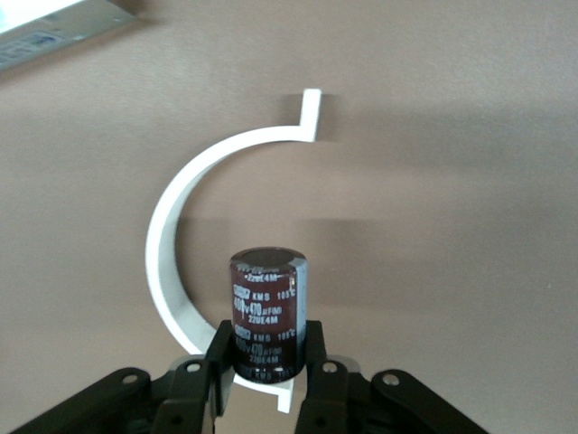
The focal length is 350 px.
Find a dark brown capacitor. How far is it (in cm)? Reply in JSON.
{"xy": [267, 312], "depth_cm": 12.3}
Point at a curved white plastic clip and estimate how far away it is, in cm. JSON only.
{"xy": [163, 263], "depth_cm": 20.4}
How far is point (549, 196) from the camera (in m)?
0.200
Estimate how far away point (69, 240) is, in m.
0.223
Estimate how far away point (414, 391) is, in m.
0.104
